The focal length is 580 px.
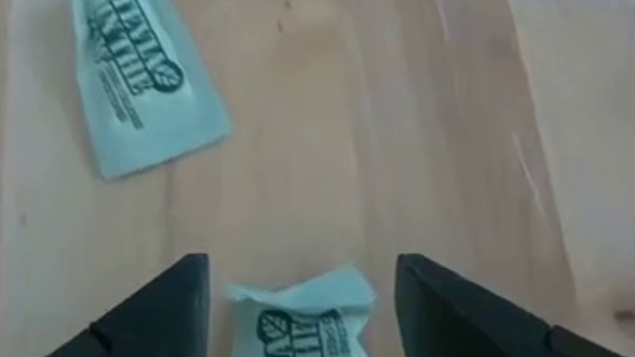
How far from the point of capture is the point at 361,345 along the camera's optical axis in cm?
12.5

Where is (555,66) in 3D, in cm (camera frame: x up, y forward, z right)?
(2.6, 14.4, 5.6)

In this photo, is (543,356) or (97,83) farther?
(97,83)

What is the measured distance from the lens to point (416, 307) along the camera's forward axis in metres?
0.097

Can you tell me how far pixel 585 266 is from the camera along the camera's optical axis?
129 millimetres

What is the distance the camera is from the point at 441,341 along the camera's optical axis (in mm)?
89

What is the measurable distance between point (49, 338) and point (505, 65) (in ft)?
0.406

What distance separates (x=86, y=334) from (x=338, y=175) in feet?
0.251

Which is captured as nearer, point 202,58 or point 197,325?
point 197,325

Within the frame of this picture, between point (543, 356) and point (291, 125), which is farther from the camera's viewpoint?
point (291, 125)

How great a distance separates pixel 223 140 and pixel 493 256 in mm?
66

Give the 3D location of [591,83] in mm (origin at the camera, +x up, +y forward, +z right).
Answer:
(22, 142, 63)

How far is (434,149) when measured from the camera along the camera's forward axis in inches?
5.43

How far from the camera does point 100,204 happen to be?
13.5cm

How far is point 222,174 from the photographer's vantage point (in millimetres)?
137

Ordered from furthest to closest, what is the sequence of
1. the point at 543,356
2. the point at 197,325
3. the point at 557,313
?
1. the point at 557,313
2. the point at 197,325
3. the point at 543,356

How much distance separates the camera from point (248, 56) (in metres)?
0.146

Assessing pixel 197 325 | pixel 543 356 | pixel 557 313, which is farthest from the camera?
pixel 557 313

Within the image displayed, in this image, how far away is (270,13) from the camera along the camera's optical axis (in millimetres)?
150

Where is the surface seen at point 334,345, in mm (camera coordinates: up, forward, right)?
(-36, 125, 3)

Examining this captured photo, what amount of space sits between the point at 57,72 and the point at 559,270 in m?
0.129

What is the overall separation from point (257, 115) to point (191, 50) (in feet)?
0.081
